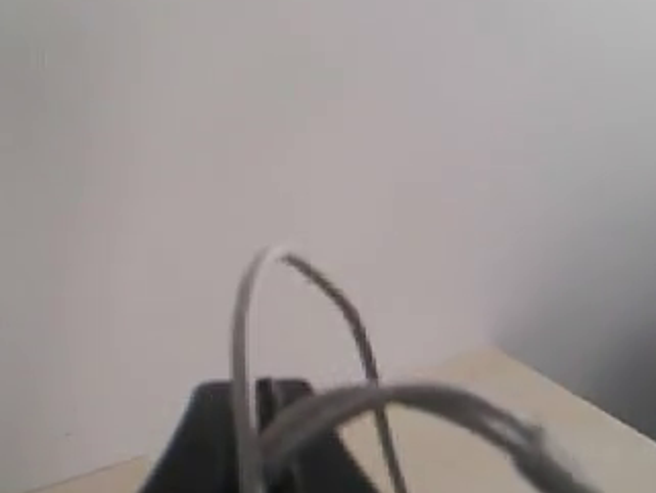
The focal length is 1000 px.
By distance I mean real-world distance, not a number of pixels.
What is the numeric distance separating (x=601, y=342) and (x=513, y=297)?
255 mm

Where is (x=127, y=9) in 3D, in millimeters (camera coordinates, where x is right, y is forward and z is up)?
(-131, 644, 155)

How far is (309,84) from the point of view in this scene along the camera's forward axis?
2.592 feet

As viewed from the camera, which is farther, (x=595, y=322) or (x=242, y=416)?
(x=595, y=322)

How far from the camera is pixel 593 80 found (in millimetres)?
1076

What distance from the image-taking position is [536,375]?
112.0 centimetres

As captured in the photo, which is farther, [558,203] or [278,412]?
[558,203]

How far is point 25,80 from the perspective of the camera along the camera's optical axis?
2.011 feet

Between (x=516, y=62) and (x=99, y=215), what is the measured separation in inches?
18.13

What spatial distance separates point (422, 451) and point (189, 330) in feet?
0.853

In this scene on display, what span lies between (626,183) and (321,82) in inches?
21.66

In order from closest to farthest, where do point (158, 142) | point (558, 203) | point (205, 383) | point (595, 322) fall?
point (158, 142)
point (205, 383)
point (558, 203)
point (595, 322)

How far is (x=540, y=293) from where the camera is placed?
1185 mm

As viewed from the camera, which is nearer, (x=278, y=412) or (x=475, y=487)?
(x=278, y=412)

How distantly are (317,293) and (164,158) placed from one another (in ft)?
0.786

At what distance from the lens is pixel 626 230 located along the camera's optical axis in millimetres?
1267

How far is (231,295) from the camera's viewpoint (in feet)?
2.713

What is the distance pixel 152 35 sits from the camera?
2.187 feet

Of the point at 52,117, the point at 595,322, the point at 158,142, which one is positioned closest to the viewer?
the point at 52,117

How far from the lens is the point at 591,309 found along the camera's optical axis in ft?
4.239

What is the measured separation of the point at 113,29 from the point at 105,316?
219mm

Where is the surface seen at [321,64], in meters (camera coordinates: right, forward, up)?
(-0.005, 0.790, 0.144)

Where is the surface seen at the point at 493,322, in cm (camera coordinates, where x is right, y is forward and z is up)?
(18.1, 113.8, -8.2)
